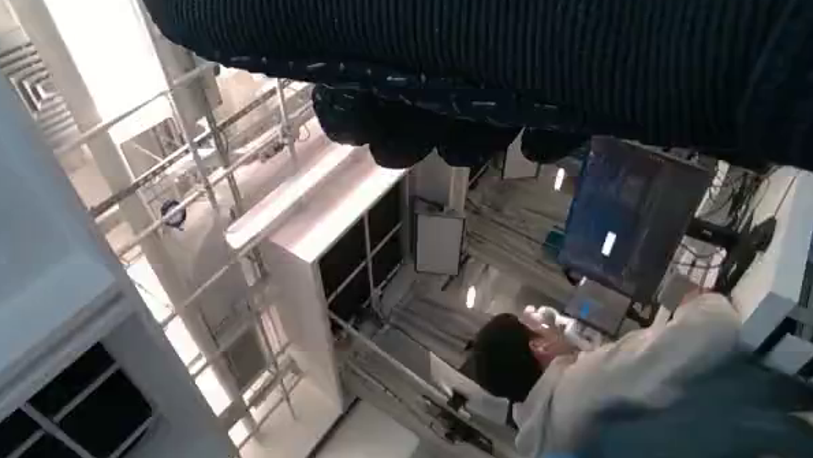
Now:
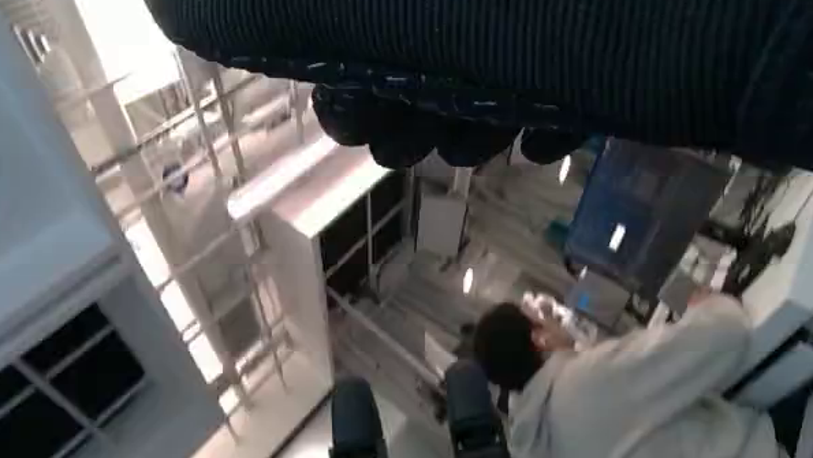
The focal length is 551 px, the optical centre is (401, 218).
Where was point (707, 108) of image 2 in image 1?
on the gripper
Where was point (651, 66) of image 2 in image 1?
on the gripper
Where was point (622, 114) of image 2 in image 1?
on the gripper
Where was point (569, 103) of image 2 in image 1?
on the gripper
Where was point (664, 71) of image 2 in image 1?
on the gripper
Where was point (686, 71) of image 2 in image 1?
on the gripper
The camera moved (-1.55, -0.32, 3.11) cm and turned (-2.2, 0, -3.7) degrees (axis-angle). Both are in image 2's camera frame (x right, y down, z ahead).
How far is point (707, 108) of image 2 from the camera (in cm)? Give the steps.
Same point in image 1: it moves with the camera, so can't triangulate
Estimated depth ~ 5.7 cm
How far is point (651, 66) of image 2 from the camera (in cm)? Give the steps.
Same point in image 1: it moves with the camera, so can't triangulate
Estimated depth ~ 5.8 cm
